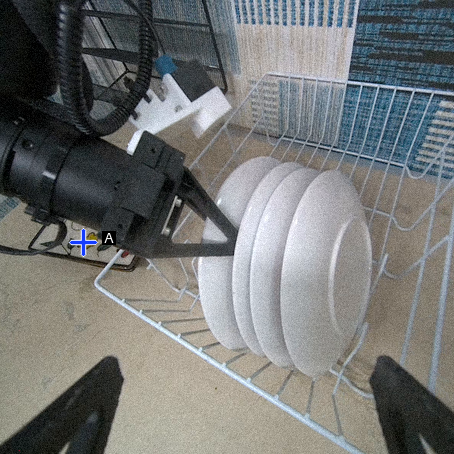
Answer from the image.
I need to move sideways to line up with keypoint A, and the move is 285 mm to the left.
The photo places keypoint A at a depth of 444 mm.
